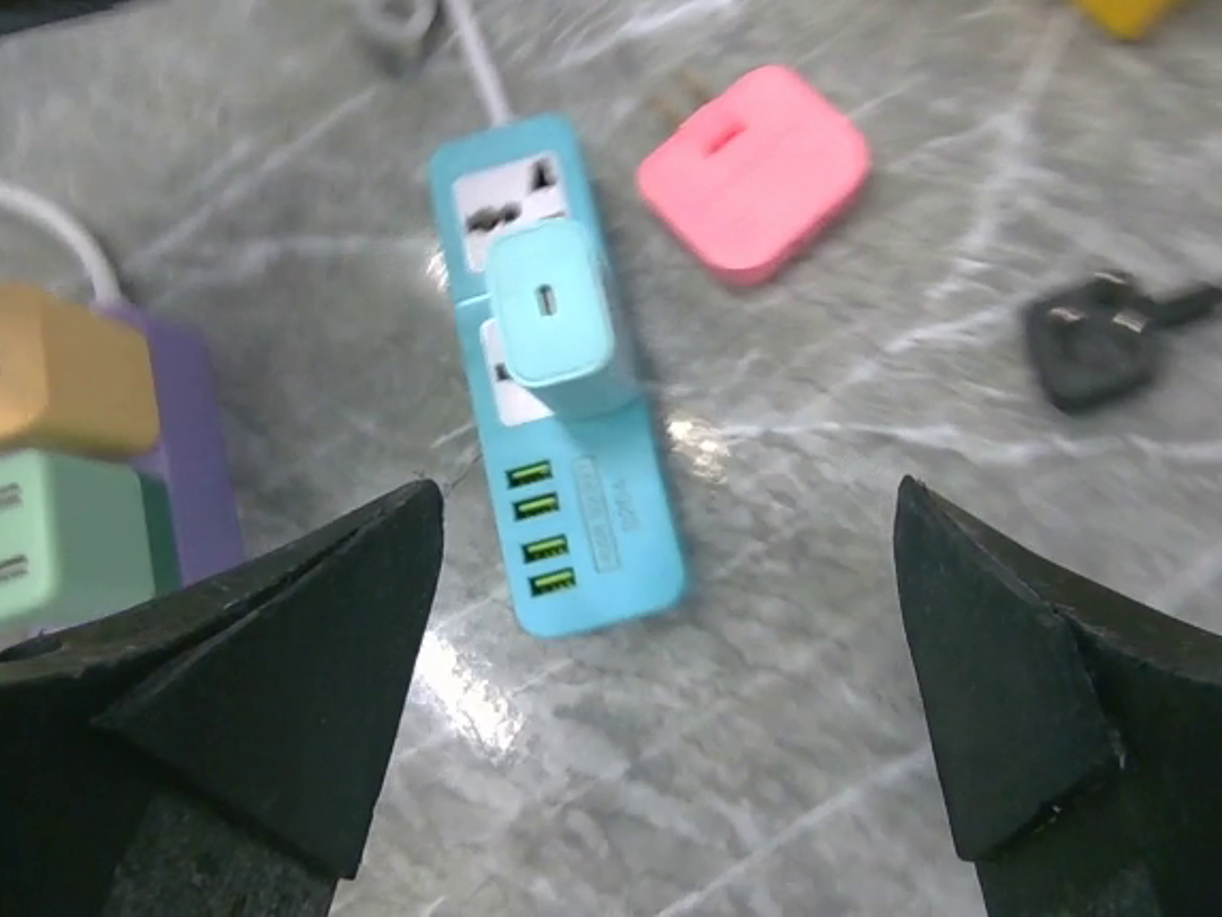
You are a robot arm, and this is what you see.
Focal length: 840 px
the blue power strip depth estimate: 23.3 cm.
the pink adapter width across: 6.6 cm.
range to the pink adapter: 27.1 cm.
